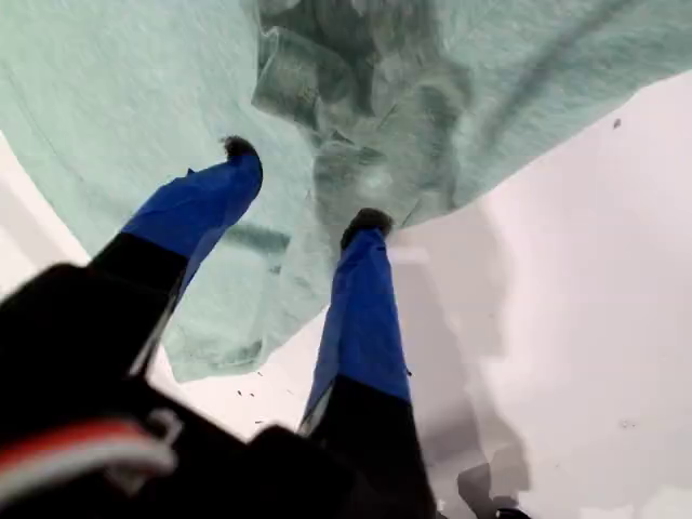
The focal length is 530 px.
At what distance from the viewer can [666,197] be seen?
177mm

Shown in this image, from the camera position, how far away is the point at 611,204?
184 mm

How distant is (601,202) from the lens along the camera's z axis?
0.184 metres

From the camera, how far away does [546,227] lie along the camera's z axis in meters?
0.196

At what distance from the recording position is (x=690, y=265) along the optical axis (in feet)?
0.624

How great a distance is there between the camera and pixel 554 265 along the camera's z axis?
8.12 inches

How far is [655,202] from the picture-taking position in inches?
7.06

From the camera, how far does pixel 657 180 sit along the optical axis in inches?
6.85

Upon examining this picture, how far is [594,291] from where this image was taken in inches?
8.20
